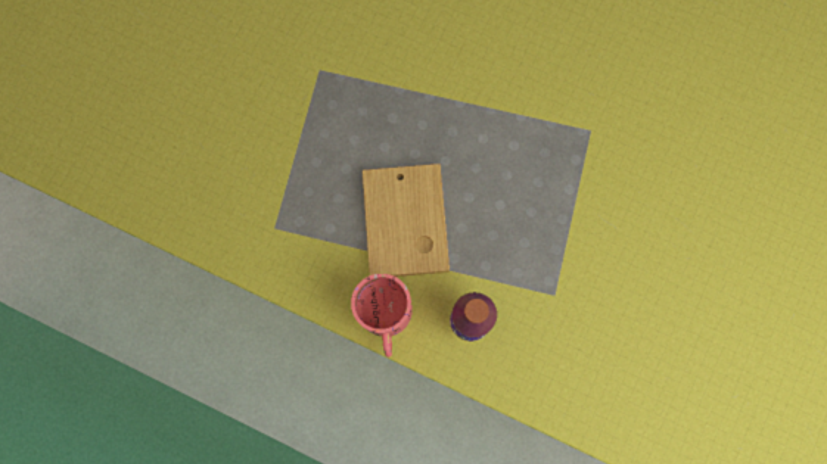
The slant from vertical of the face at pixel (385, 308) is 90 degrees.
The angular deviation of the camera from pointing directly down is 13 degrees.
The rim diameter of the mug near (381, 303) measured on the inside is 71 mm.
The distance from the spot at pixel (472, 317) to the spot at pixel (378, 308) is 187 mm.
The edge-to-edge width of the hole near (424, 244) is 27 mm.
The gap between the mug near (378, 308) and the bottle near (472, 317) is 55 mm.
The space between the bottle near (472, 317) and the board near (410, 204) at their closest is 49 mm.
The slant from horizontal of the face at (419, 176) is 0 degrees.
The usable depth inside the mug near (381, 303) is 87 mm.
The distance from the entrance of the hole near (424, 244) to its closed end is 10 mm.
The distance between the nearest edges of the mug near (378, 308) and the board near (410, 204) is 10 mm.
